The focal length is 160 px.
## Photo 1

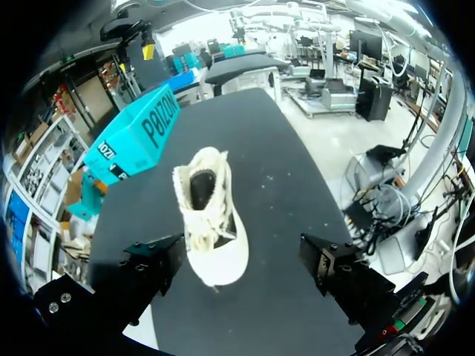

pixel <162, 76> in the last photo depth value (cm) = 129.3
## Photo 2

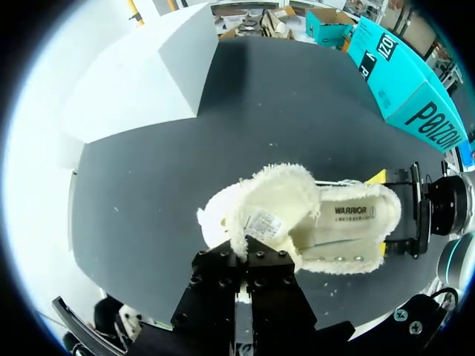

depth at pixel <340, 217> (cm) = 16.5
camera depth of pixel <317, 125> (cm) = 21.8
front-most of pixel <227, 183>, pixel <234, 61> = pixel <227, 183>
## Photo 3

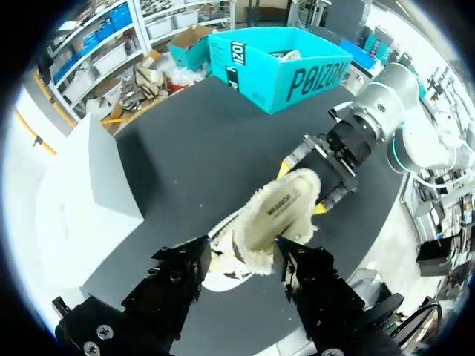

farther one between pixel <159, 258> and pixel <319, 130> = pixel <319, 130>
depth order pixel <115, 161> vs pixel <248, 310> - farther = pixel <115, 161>
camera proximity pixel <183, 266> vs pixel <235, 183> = pixel <183, 266>
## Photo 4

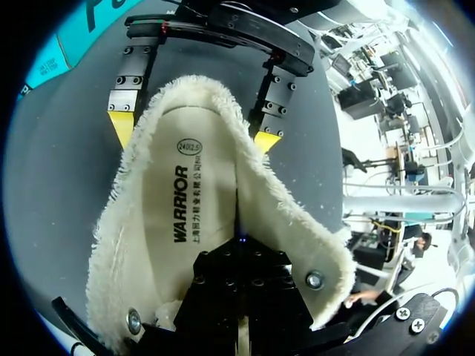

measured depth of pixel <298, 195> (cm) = 17.4
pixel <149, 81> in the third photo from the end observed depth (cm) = 14.3
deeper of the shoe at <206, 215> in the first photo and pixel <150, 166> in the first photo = pixel <150, 166> in the first photo
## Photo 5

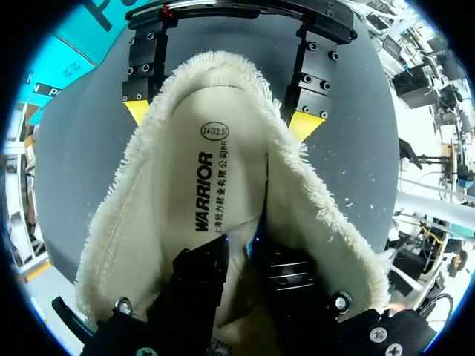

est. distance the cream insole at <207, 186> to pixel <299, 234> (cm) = 6.1
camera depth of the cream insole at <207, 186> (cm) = 9.6
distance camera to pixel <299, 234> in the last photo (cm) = 7.3
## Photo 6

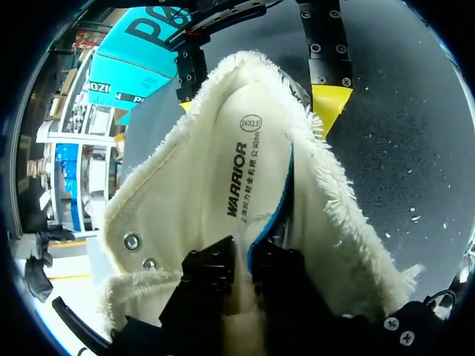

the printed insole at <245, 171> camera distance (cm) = 9.8
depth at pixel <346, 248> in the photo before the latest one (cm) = 4.6
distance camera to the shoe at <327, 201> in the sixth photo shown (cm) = 5.9
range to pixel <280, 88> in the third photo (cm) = 29.1
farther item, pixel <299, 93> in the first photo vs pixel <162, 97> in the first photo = pixel <299, 93> in the first photo
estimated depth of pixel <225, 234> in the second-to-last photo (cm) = 9.9
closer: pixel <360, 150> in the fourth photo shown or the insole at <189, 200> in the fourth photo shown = insole at <189, 200> in the fourth photo shown
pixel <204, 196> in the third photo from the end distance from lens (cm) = 10.2
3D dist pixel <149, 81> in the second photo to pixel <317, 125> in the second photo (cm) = 25.3
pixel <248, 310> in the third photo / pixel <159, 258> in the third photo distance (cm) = 24.8
